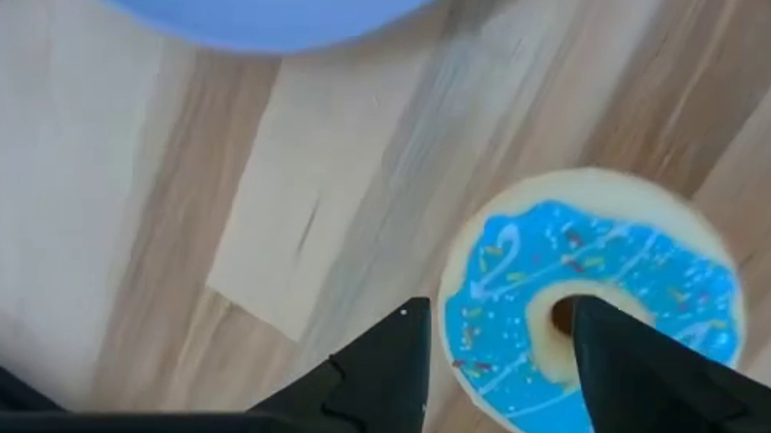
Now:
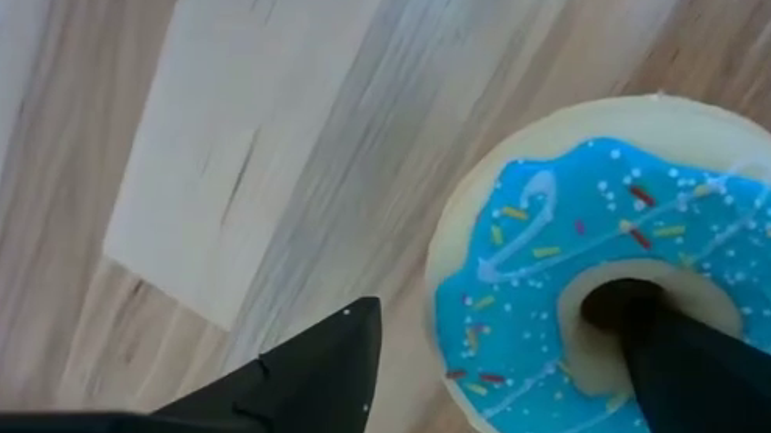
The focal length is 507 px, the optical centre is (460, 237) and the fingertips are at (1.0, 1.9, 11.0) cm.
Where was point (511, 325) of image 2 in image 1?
[494, 327]
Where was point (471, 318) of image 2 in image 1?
[467, 323]
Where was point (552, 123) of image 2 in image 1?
[519, 190]
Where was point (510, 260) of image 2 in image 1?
[492, 283]
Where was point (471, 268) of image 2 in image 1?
[466, 289]
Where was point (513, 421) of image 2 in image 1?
[499, 397]
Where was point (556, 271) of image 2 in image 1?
[523, 289]
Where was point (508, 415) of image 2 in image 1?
[496, 393]
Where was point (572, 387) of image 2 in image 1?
[538, 372]
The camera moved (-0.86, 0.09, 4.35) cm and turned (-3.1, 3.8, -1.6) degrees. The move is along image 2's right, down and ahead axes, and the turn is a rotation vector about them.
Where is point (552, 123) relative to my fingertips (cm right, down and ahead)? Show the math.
Same point in image 1: (519, 190)
Lens distortion: small
Without the rotation = (519, 190) rotated by (3.1, -3.8, 1.6) degrees = (487, 164)
Shift in x = 487 - 552 = -65 px
Pixels from centre = 487 - 460 = 27 px
Depth = (focal length * move right - pixels from centre * move ahead) / shift = (507 * (-0.86) - 27 * 4.35) / (-65) = (-436.02 - 117.45) / (-65) = -553.47 / (-65) = 8.5 cm
Right of the camera = (x - centre x) * depth / focal length = (552 - 460) * 8.5 / 507 = 1.5 cm
Down from the camera = (y - centre y) * depth / focal length = (123 - 237) * 8.5 / 507 = -1.9 cm
From the fingertips = (right, down, depth) - fingertips = (1.5, -1.9, 8.5) - (1.0, 1.9, 11.0) = (0.5, -3.8, -2.5) cm
Is that point where the fingertips would close? no
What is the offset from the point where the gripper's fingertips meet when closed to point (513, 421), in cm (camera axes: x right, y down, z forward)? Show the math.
Same point in image 1: (499, 397)
Lens distortion: small
Without the rotation = (499, 397) rotated by (3.1, -3.8, 1.6) degrees = (461, 367)
Shift in y = 367 - 421 = -54 px
Pixels from centre = 367 - 237 = 130 px
Depth = (focal length * move down - pixels from centre * move ahead) / shift = (507 * 0.09 - 130 * 4.35) / (-54) = (45.63 - 565.5) / (-54) = -519.87 / (-54) = 9.6 cm
Right of the camera = (x - centre x) * depth / focal length = (513 - 460) * 9.6 / 507 = 1.0 cm
Down from the camera = (y - centre y) * depth / focal length = (421 - 237) * 9.6 / 507 = 3.5 cm
From the fingertips = (right, down, depth) - fingertips = (1.0, 3.5, 9.6) - (1.0, 1.9, 11.0) = (0.0, 1.6, -1.4) cm
Is that point where the fingertips would close? maybe
